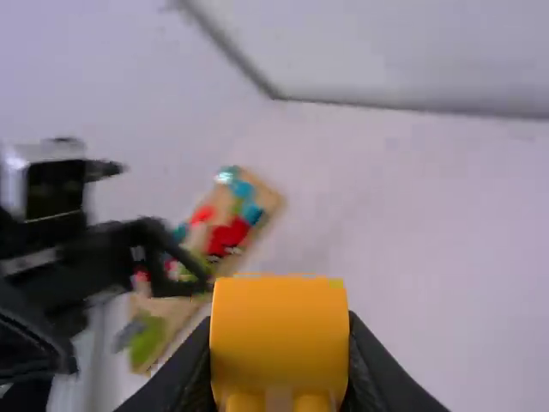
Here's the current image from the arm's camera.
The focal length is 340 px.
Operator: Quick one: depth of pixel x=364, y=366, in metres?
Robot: 0.069 metres.
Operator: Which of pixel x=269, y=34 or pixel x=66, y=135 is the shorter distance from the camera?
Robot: Pixel x=269, y=34.
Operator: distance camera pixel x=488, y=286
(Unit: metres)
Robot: 0.239 metres.
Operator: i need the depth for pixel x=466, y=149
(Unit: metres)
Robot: 0.312 metres.
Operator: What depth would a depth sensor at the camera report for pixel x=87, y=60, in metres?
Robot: 0.702 metres.
